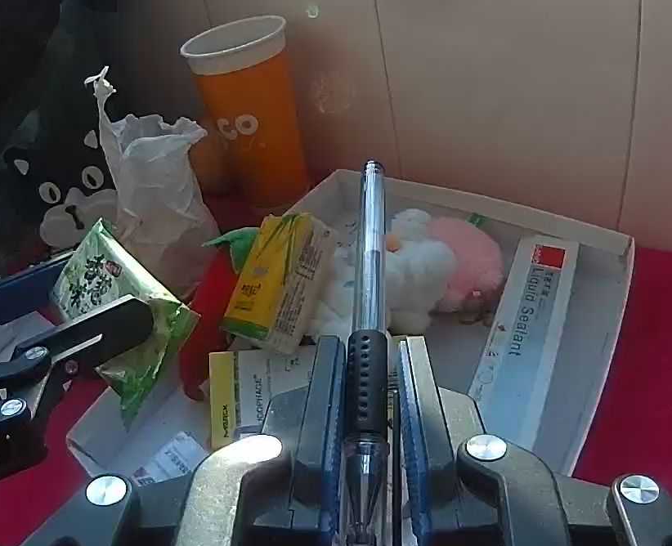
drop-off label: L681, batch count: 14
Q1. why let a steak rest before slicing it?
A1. Resting lets the juices settle back into the meat, so less runs out when you cut it.

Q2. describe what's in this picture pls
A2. A gripper holds a clear pen with a black grip over a shallow white box of small cartons and soft toys, with an orange paper cup, a crumpled white bag and a green packet nearby on a red surface.

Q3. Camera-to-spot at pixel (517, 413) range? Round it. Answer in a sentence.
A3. Relative to the camera, the spot at pixel (517, 413) sits at a depth of 10 inches.

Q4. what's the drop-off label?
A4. The drop-off label is L681.

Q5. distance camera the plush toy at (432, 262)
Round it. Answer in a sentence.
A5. Looking through the camera, the plush toy at (432, 262) is about 11 inches away.

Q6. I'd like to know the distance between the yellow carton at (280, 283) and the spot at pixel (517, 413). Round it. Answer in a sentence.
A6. distance from the yellow carton at (280, 283) to the spot at pixel (517, 413) is roughly 6 inches

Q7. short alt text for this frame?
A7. Gripper holding a pen over a cluttered box

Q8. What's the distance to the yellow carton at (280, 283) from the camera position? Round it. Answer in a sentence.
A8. The range from the camera to the yellow carton at (280, 283) is 10 inches.

